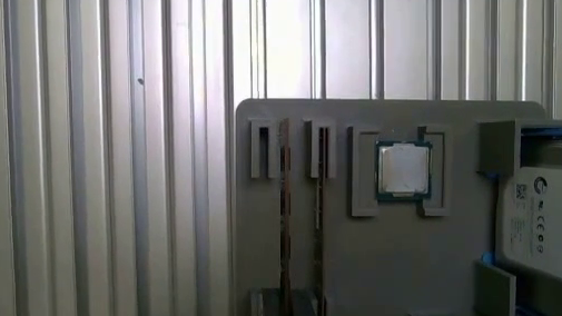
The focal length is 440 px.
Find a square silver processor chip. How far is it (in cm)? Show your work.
Location: (403, 161)
Edges: (403, 142), (403, 198)
Size in pixels = 198 − 142 = 56 px
Physical size ≈ 3.5 cm
Depth = focal length × physical size ÷ size in pixels = 440 × 3.5 ÷ 56 = 27.5 cm
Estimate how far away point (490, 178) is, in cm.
28.7
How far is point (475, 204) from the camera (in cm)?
28.8
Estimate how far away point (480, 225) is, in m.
0.289
